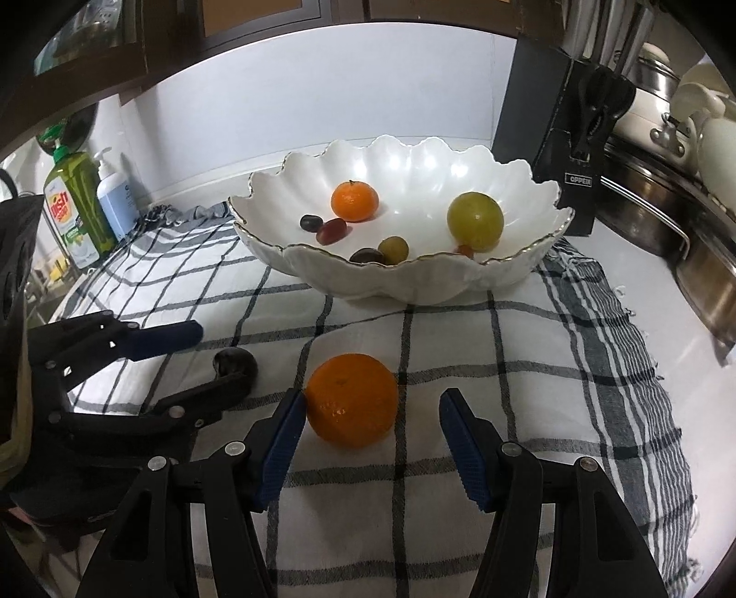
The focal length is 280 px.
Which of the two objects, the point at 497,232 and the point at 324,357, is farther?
the point at 497,232

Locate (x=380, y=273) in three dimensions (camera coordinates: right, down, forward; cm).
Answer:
(0.4, -2.0, 13.3)

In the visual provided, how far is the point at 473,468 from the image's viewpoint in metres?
0.073

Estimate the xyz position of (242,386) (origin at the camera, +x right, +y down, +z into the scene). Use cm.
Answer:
(-7.0, 3.8, 13.9)

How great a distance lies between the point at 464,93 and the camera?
0.975 feet

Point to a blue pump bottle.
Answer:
(115, 193)

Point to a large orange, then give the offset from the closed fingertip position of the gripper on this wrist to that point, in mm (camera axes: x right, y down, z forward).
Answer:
[352,398], offset (-9, -1, -12)

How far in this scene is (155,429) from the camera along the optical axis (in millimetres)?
80

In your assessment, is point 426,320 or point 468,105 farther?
point 468,105

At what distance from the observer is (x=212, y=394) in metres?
0.118

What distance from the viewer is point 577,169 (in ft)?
0.685

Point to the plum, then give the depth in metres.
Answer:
(235,364), 0.148 metres

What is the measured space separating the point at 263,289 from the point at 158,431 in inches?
6.18

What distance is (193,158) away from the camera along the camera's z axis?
1.090 feet

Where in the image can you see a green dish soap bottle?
(76, 207)

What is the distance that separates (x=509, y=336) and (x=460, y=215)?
0.103 meters

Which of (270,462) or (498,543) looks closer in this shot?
(498,543)

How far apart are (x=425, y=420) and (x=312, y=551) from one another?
88 millimetres

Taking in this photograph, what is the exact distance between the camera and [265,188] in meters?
0.245

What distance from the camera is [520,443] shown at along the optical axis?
4.81 inches

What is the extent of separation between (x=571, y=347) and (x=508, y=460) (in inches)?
5.29
